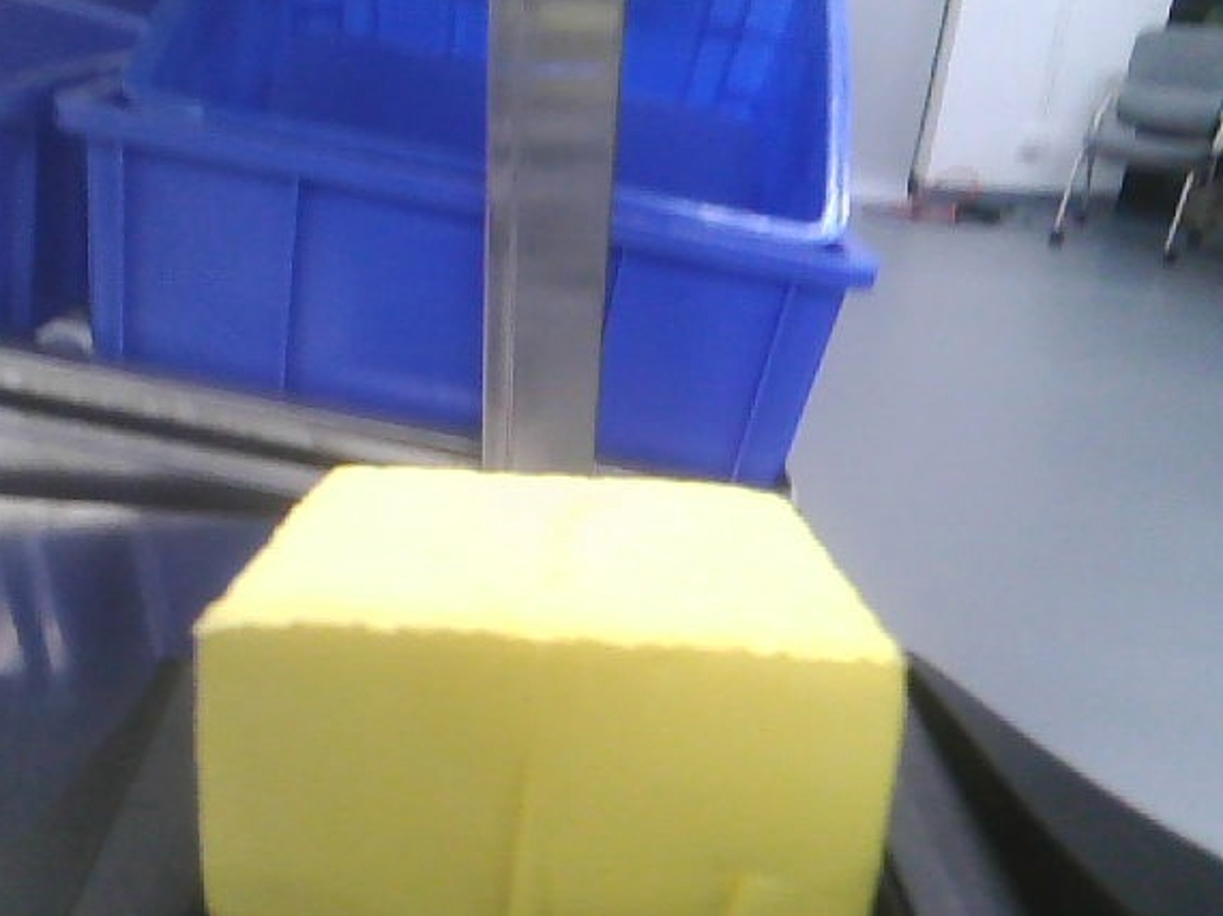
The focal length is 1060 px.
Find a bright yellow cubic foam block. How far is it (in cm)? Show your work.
Location: (543, 732)
Opposite edges: (198, 728), (900, 728)
Apparent span = 900 − 198 = 702 px
True span ≈ 5.0 cm
Depth = focal length × true span / apparent span = 1060 × 5.0 / 702 = 7.5 cm
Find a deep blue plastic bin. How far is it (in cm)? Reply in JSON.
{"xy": [367, 50], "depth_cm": 86.8}
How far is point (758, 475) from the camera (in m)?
0.653
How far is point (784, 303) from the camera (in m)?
0.606
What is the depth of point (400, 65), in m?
0.866
